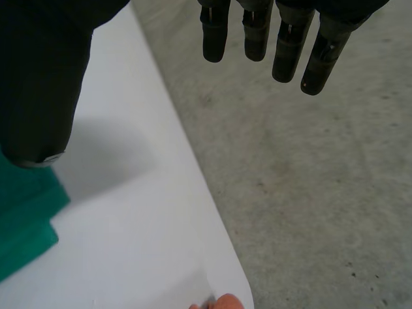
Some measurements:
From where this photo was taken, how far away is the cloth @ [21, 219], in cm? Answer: 17.6 cm.
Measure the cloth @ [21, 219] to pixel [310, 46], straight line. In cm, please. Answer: 49.2 cm.
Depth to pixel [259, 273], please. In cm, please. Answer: 55.9 cm.
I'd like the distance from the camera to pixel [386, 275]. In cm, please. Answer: 49.0 cm.
